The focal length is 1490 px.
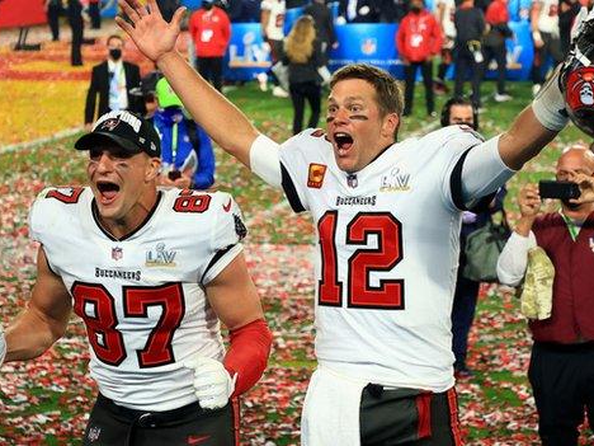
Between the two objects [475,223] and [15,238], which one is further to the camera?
[15,238]

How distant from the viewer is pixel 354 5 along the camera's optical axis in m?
31.0

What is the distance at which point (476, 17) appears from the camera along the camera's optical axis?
2589 centimetres

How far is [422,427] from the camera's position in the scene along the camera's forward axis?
6.30 metres

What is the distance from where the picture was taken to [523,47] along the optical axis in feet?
97.9

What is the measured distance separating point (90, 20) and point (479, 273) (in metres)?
29.5

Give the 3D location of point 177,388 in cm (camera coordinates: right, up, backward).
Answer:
(-53, -73, -661)

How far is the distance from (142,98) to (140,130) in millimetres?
6986

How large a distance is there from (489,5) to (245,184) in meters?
9.58

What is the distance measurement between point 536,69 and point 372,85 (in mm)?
22572

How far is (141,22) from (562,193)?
7.88ft

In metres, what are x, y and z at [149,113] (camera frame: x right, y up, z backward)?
(-1.34, 0.99, -13.57)

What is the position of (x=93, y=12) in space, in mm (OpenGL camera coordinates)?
(-5178, 5357, -38082)

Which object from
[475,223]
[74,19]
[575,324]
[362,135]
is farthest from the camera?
[74,19]

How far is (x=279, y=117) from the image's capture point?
26246 mm

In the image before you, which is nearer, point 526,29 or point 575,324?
point 575,324

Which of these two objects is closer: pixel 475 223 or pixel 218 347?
pixel 218 347

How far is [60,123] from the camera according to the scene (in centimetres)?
2734

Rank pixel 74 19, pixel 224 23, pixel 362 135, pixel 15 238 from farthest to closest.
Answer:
pixel 74 19
pixel 224 23
pixel 15 238
pixel 362 135

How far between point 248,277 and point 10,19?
32695 millimetres

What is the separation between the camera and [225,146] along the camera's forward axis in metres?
7.06

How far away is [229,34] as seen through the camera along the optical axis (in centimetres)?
2783

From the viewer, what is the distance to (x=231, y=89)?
30.0m
